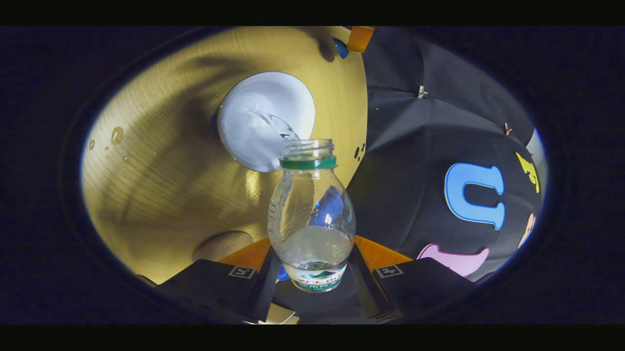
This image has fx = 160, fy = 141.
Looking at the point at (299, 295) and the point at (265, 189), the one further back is the point at (299, 295).
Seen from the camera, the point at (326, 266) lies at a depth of 10.1 cm.
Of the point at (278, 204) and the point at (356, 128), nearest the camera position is the point at (278, 204).
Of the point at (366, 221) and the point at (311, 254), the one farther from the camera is the point at (366, 221).
